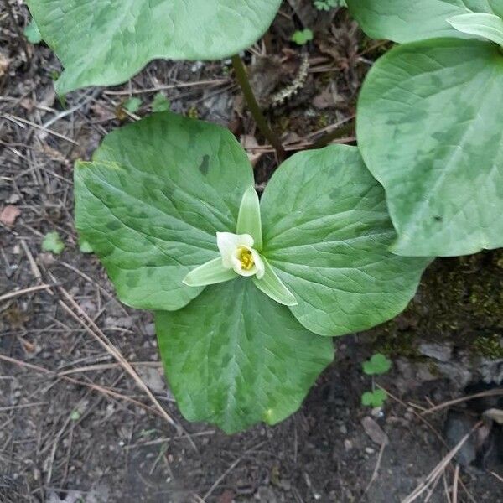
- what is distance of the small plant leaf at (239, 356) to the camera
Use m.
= 0.558
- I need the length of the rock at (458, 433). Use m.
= 0.045
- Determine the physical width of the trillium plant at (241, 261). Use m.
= 0.199
